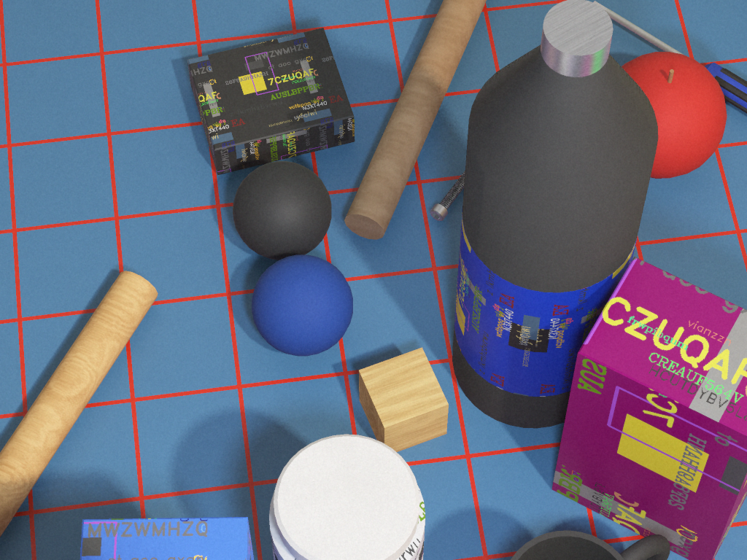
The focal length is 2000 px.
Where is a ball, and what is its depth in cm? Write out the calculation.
Pixel: (281, 210)
Edges: (233, 220), (329, 199)
Apparent size = √((329 − 233)² + (220 − 199)²) = 98 px
Physical size ≈ 5.6 cm
Depth = focal length × physical size / apparent size = 2000 × 5.6 / 98 = 114.3 cm
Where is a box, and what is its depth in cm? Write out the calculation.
Pixel: (271, 100)
Edges: (201, 117), (342, 83)
Apparent size = √((342 − 201)² + (117 − 83)²) = 145 px
Physical size ≈ 8.7 cm
Depth = focal length × physical size / apparent size = 2000 × 8.7 / 145 = 120.0 cm
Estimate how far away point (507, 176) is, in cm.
90.6
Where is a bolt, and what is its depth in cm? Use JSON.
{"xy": [448, 200], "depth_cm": 117.2}
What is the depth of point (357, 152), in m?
1.20
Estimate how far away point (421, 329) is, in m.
1.14
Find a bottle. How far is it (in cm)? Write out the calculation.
Pixel: (547, 214)
Edges: (463, 207), (639, 220)
Apparent size = √((639 − 463)² + (220 − 207)²) = 176 px
Physical size ≈ 8.5 cm
Depth = focal length × physical size / apparent size = 2000 × 8.5 / 176 = 96.6 cm
